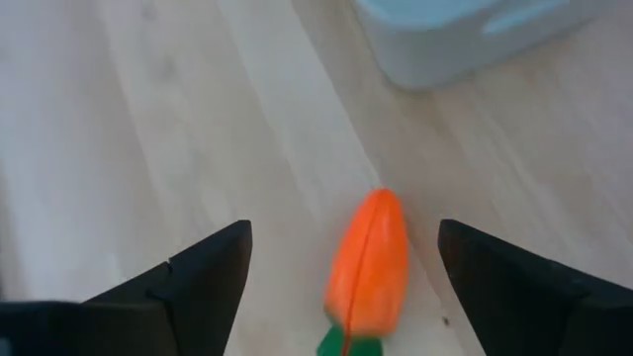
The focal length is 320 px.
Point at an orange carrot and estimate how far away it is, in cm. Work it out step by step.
Pixel: (368, 266)
Edge pixels: (332, 268), (408, 282)
Size in pixels = √((408 - 332)² + (282 - 268)²) = 77 px
Real size ≈ 3.9 cm
Depth = focal length × real size / size in pixels = 320 × 3.9 / 77 = 16.2 cm
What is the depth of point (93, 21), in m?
0.265
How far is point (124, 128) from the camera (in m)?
0.243
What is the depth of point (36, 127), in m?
0.267
